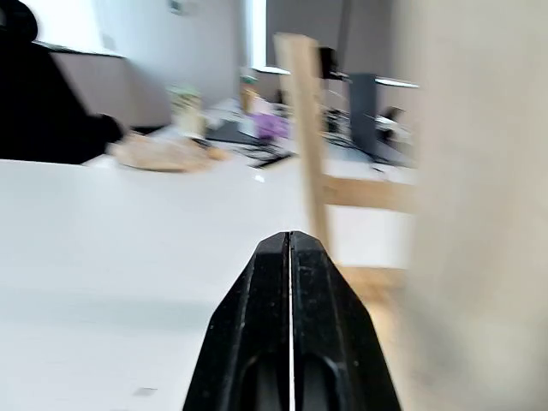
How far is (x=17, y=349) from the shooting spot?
8.06 inches

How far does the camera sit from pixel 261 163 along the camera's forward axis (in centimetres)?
69.1

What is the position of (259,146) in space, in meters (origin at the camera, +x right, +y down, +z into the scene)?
(-0.077, -0.242, 0.828)

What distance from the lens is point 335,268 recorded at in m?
0.072

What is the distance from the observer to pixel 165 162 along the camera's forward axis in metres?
0.574

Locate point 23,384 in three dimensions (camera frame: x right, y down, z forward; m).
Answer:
(-0.188, 0.117, 0.183)

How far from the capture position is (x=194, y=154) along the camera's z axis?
0.619 meters

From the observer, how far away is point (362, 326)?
59mm

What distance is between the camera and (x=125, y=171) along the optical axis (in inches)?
21.94

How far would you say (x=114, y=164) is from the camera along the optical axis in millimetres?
582

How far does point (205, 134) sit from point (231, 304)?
0.896 m

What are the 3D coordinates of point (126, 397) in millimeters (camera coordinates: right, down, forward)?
(-111, 124, 184)

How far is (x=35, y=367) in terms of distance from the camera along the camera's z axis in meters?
0.194
